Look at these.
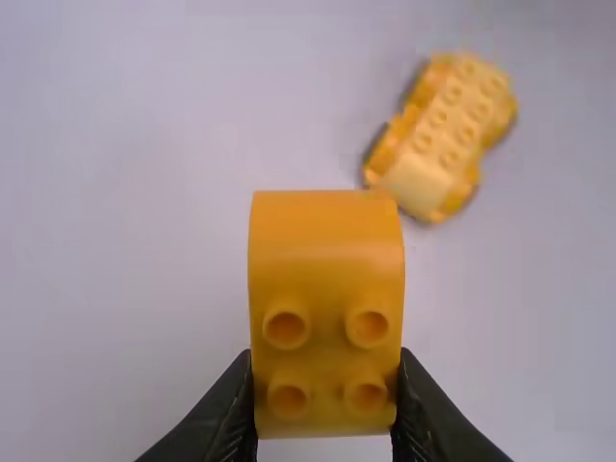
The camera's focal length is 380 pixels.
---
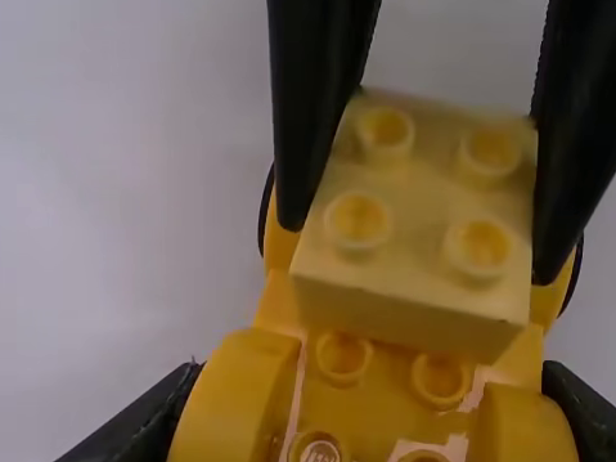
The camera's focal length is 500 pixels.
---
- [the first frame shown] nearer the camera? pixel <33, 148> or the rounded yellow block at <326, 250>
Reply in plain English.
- The rounded yellow block at <326, 250>.
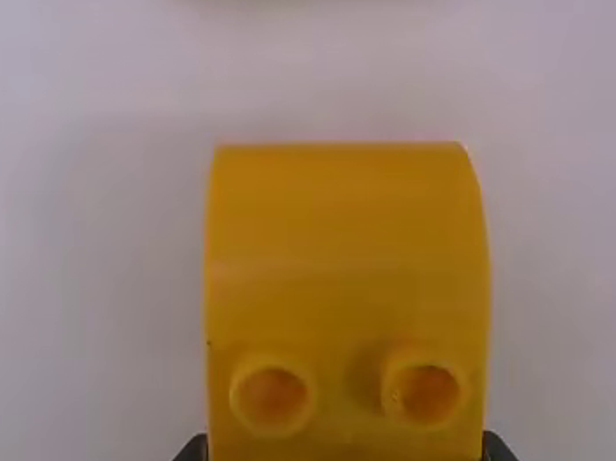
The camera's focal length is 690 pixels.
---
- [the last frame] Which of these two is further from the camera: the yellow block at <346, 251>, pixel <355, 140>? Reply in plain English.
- It's pixel <355, 140>.
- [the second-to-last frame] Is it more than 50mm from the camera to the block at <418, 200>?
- yep
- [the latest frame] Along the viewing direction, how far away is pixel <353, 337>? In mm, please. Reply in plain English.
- Estimated at 75mm.
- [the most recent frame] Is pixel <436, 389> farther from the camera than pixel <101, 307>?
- nope
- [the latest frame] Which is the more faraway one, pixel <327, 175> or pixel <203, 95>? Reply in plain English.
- pixel <203, 95>
